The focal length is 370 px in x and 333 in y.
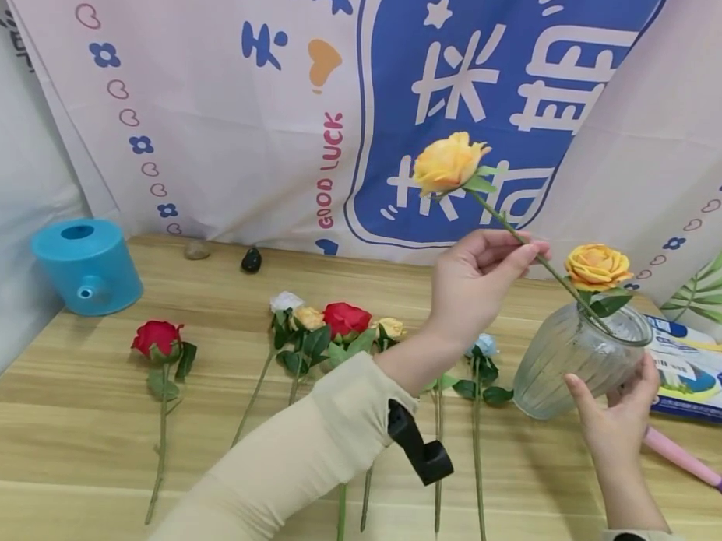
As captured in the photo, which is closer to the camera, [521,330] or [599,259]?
[599,259]

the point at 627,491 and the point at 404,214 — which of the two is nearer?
the point at 627,491

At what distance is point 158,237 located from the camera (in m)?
0.708

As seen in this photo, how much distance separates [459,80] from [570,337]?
0.386 m

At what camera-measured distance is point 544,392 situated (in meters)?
0.445

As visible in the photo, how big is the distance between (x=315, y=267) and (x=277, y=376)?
0.816 feet

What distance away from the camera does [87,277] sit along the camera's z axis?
481 millimetres

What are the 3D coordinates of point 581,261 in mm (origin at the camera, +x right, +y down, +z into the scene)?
(211, -10, 352)

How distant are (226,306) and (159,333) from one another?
0.125 m

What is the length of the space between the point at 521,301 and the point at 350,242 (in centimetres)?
34.4

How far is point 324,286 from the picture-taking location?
0.627 m

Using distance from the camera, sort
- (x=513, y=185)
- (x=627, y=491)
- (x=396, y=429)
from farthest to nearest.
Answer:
(x=513, y=185), (x=627, y=491), (x=396, y=429)

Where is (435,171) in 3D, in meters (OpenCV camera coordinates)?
(0.051, -0.075, 0.250)

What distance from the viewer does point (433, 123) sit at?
54.3cm

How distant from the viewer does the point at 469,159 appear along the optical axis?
252 millimetres

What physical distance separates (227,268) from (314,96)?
0.343 meters

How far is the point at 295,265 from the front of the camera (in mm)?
681

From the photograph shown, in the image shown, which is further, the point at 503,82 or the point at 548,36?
the point at 503,82

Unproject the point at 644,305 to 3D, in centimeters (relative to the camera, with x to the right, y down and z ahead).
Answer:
(57.4, 7.9, 74.2)

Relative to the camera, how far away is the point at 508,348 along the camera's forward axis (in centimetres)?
58.4

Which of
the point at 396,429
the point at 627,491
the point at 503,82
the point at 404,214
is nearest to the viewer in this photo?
the point at 396,429

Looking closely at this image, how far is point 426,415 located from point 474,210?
362 mm

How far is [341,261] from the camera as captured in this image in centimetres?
69.8
